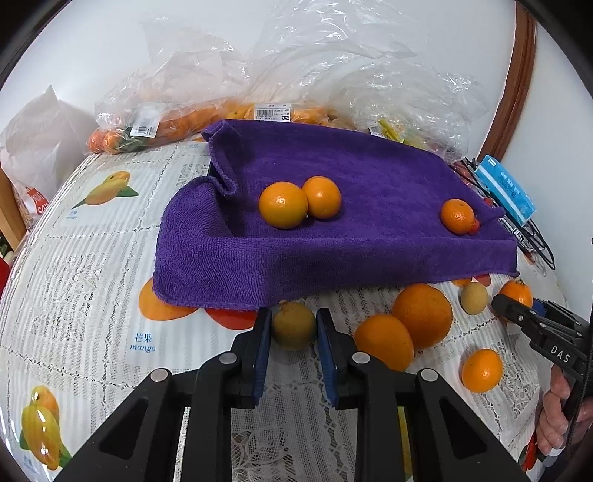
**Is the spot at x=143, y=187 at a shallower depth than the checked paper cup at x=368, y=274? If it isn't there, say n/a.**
n/a

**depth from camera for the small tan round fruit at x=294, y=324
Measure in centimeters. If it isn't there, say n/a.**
The small tan round fruit at x=294, y=324 sits about 10.5 cm away.

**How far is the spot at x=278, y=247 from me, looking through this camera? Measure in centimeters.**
That's 11.2 cm.

